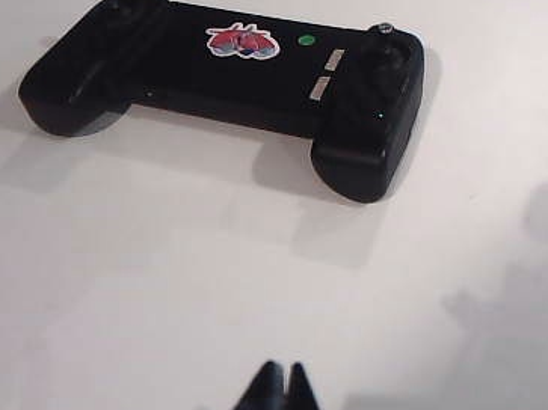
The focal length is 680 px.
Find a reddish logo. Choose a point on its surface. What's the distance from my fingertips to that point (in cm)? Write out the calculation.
Where the fingertips would meet: at (281, 373), depth ≈ 9.6 cm
Reddish logo: at (242, 42), depth ≈ 41.4 cm
Forward = object depth − fingertip depth = 41.4 − 9.6 = 31.8 cm
Right of the fingertips ≈ -5.3 cm
Down from the fingertips ≈ -7.6 cm
Total distance = √(forward² + right² + down²) = √(31.8² + (-5.3)² + (-7.6)²) = 33.1 cm
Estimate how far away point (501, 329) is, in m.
0.303
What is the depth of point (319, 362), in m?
0.297
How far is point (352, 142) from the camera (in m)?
0.337
